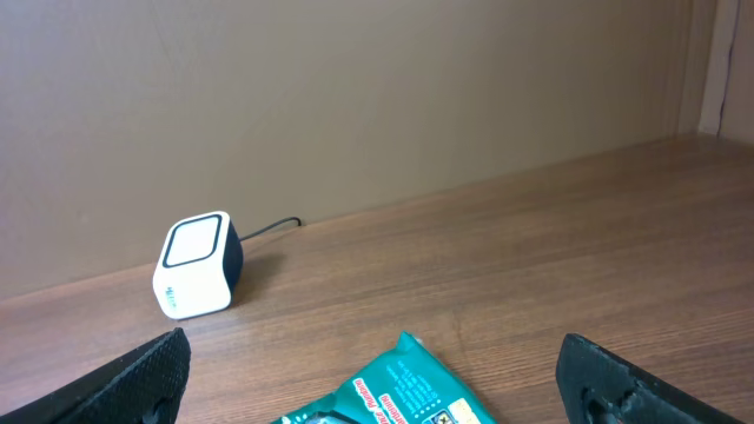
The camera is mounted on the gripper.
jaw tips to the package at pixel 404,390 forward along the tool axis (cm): 12
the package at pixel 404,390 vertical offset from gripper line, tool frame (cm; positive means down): 16
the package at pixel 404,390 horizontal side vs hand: right
